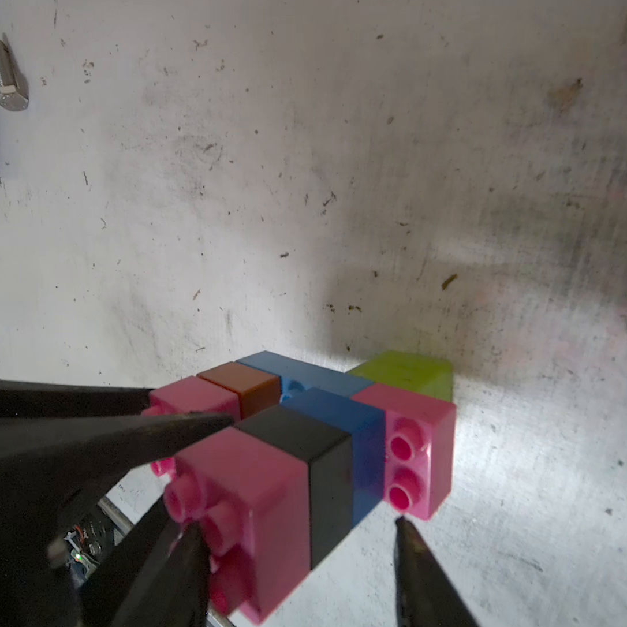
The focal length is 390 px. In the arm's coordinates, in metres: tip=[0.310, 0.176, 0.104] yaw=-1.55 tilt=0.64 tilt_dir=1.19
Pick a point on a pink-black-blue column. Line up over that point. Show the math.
Pink-black-blue column: at (298, 478)
Spot straight below the gripper: (316, 536)
Error right in the image ≈ -0.005 m
Error up in the image ≈ 0.013 m
Image right, in the arm's axes = (cos(yaw), sin(yaw)) = (cos(-1.55), sin(-1.55)) = (0.021, -1.000)
Image up, in the arm's axes = (-sin(yaw), cos(yaw)) = (1.000, 0.021)
Move = error right × image right + error up × image up = -0.005 × (0.021, -1.000) + 0.013 × (1.000, 0.021) = (0.013, 0.005) m
New position = tip + move = (0.310, 0.176) + (0.013, 0.005) = (0.323, 0.181) m
Distance to move = √(0.013² + 0.005²) = 0.014 m
Lined up before the move (within 0.02 m)? 0.014 < 0.02, so yes
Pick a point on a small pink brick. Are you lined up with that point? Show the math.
Small pink brick: at (422, 448)
Spot straight below the gripper: (316, 536)
Error right in the image ≈ 0.013 m
Error up in the image ≈ 0.008 m
Image right, in the arm's axes = (cos(yaw), sin(yaw)) = (cos(-1.55), sin(-1.55)) = (0.021, -1.000)
Image up, in the arm's axes = (-sin(yaw), cos(yaw)) = (1.000, 0.021)
Move = error right × image right + error up × image up = 0.013 × (0.021, -1.000) + 0.008 × (1.000, 0.021) = (0.008, -0.013) m
New position = tip + move = (0.310, 0.176) + (0.008, -0.013) = (0.318, 0.163) m
Distance to move = √(0.008² + (-0.013)²) = 0.015 m
Lined up (within 0.02 m)? 0.015 < 0.02, so yes
